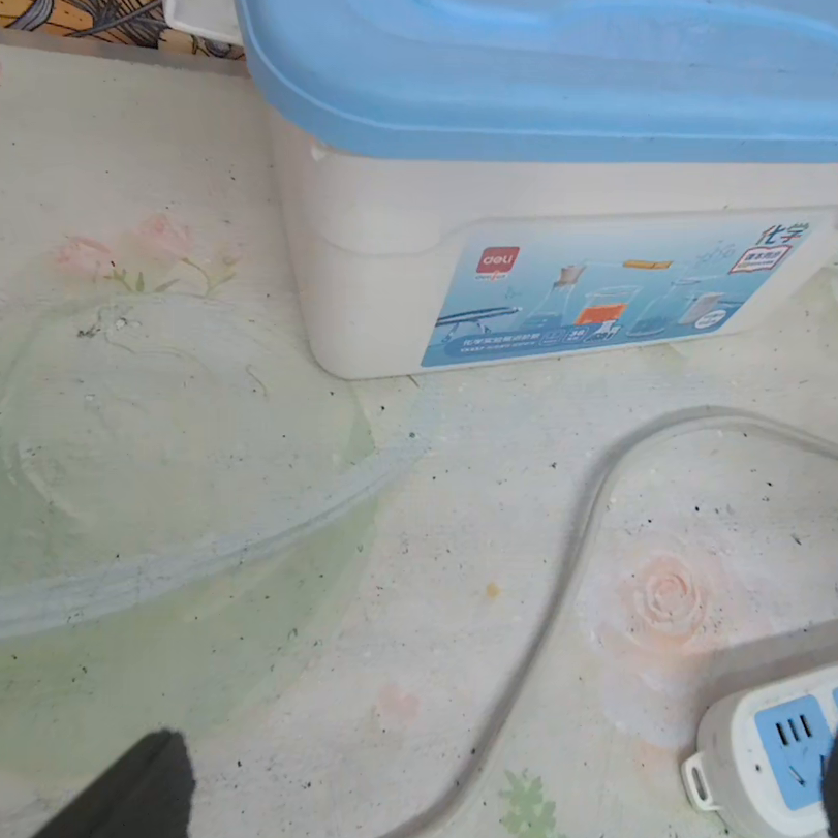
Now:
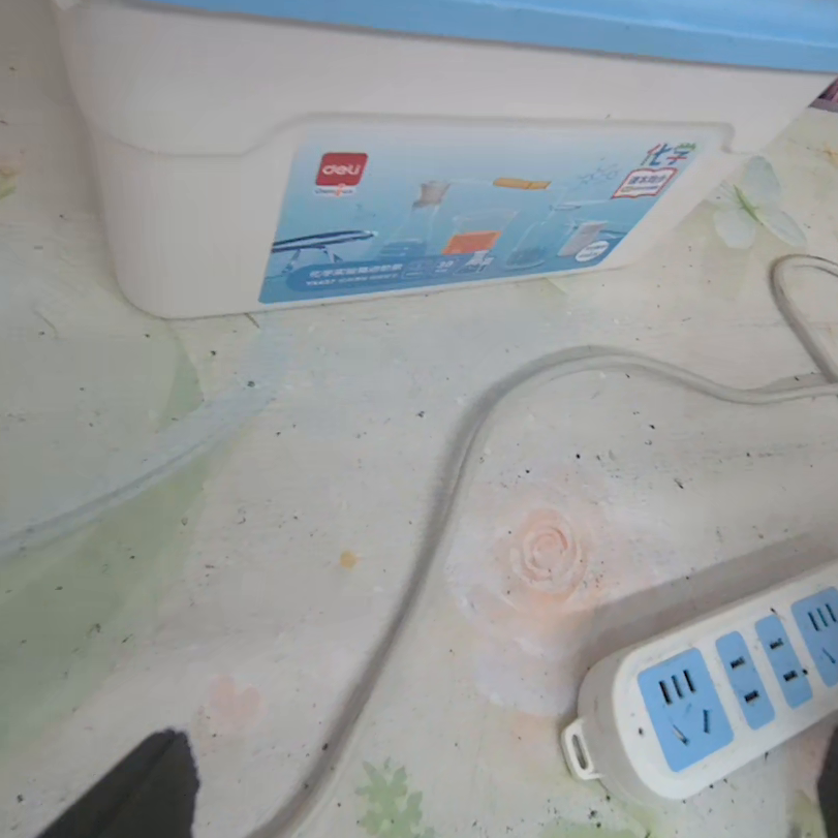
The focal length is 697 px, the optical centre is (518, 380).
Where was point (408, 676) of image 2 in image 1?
[543, 697]
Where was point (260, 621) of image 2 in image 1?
[420, 637]
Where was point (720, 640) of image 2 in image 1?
[837, 690]
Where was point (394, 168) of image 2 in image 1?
[539, 257]
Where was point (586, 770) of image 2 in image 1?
[705, 801]
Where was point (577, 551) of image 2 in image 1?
[695, 597]
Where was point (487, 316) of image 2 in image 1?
[612, 378]
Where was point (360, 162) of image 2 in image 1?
[512, 254]
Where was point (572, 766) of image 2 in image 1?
[692, 796]
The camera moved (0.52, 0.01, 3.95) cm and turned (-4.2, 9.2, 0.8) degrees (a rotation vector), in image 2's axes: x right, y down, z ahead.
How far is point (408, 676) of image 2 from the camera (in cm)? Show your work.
Match in image 1: (543, 697)
Lens distortion: small, but non-square pixels can throw off triangulation
Estimated depth ≈ 25.8 cm
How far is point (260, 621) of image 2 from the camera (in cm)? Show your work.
Match in image 1: (420, 637)
Lens distortion: small, but non-square pixels can throw off triangulation
Estimated depth ≈ 24.5 cm
